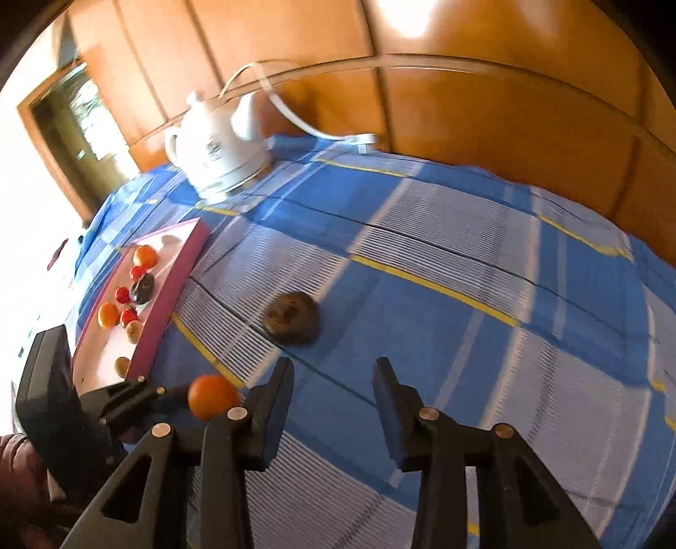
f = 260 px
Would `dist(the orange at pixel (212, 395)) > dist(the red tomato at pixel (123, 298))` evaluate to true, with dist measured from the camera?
No
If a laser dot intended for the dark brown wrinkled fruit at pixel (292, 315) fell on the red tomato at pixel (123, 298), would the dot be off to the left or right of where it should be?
Left
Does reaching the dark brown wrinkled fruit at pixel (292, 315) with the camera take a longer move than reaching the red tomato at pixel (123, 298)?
No
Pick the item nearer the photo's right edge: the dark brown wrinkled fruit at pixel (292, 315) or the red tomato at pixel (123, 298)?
The dark brown wrinkled fruit
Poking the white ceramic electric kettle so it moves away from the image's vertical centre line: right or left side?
Right
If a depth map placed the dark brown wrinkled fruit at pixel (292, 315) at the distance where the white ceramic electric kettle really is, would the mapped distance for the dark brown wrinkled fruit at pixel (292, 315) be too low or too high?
Too high
